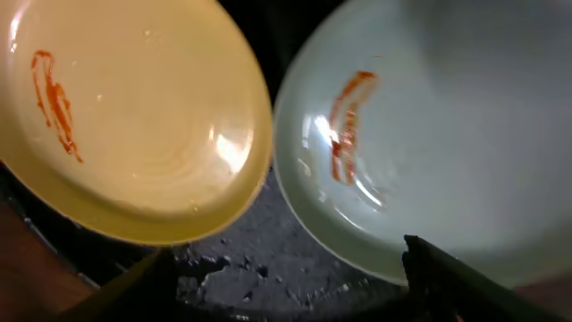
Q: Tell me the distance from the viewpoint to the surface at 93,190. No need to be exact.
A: 22 cm
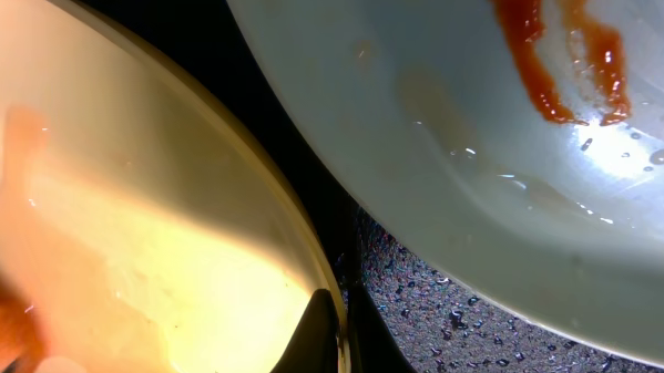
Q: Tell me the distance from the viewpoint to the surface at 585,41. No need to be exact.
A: 6 cm
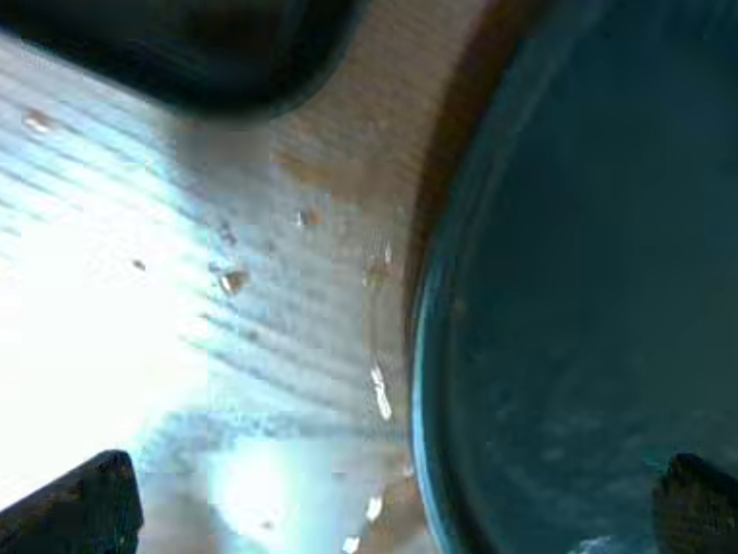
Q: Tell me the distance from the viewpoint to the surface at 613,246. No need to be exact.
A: 20 cm
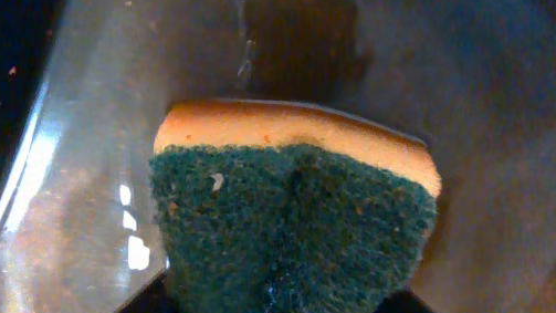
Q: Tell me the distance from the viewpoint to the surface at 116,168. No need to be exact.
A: 9 cm
